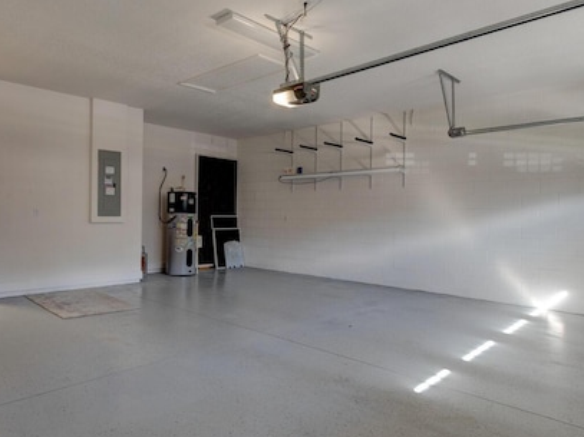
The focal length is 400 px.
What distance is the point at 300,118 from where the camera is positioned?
7177 millimetres

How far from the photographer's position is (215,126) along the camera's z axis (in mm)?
7807

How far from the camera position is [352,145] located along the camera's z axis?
294 inches

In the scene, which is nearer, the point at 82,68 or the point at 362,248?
the point at 82,68

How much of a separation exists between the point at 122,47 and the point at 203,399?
11.4ft

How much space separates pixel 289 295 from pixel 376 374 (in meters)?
2.88

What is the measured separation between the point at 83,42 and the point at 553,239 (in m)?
6.04

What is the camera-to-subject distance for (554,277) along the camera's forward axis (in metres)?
5.61

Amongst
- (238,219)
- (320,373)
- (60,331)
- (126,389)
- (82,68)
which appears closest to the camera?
(126,389)

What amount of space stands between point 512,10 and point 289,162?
17.1 ft

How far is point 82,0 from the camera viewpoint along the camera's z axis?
9.98 ft

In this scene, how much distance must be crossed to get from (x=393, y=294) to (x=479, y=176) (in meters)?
2.10

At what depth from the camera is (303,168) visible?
8.14m

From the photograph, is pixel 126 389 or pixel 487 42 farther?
pixel 487 42

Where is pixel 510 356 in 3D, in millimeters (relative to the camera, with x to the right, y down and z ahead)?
(1851, 1187, 3754)

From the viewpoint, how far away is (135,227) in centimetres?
652

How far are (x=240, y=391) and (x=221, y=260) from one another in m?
6.03

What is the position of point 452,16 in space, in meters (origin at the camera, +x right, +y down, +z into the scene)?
(1.33, -1.71, 3.56)

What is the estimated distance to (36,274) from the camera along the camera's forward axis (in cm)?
532

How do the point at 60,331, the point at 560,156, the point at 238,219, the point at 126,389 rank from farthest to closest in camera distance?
the point at 238,219, the point at 560,156, the point at 60,331, the point at 126,389

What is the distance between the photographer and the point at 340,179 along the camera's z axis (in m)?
7.61

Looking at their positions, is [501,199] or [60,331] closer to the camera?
[60,331]

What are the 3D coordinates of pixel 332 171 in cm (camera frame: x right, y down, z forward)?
(71, -90, 771)
